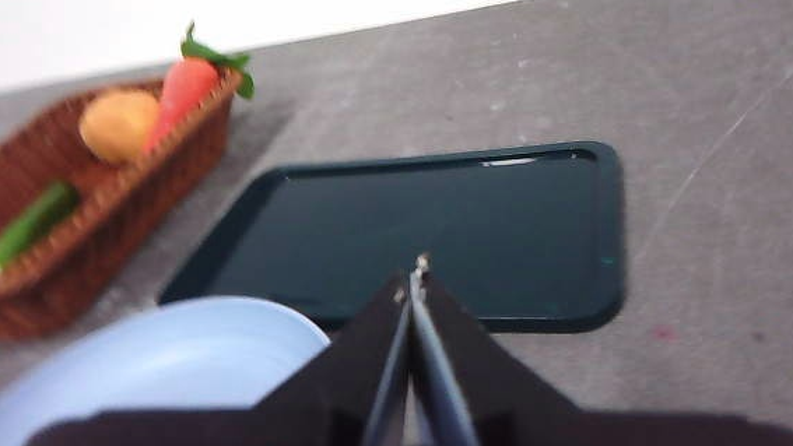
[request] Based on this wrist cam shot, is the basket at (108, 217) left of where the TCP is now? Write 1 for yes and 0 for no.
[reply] 1
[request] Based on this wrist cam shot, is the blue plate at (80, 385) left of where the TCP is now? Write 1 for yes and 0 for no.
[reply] 1
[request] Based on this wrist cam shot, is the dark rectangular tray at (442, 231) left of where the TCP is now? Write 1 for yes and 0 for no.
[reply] 0
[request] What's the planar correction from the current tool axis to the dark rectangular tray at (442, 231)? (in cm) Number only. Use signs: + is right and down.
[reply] (1.8, 10.1)
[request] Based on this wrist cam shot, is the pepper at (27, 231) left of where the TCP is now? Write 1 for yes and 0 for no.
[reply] 1
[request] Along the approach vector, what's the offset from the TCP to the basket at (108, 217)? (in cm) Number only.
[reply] 25.0
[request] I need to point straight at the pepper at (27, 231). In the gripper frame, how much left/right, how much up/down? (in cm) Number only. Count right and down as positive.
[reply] (-26.0, 12.5)
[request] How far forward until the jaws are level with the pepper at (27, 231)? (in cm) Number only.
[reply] 28.0
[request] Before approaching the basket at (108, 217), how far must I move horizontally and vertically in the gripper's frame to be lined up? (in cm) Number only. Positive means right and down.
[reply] (-18.8, 9.9)
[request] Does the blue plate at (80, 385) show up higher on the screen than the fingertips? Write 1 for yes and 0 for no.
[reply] 0
